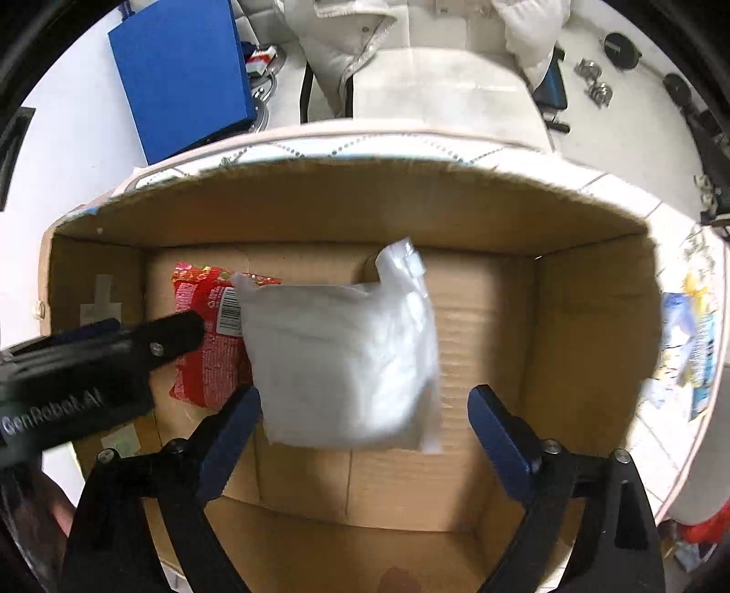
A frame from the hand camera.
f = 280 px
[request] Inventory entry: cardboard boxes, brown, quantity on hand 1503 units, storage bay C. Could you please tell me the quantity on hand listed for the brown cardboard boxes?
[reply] The quantity on hand is listed as 1503 units.
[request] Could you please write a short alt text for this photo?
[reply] A robotic gripper reaches over a cardboard box holding a white plastic-wrapped package and a red packet.
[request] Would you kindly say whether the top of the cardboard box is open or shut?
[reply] The top of the cardboard box is open.
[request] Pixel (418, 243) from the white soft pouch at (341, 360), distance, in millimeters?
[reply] approx. 84 millimetres
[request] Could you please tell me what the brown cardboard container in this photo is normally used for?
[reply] It is normally used for storing, packing or shipping items.
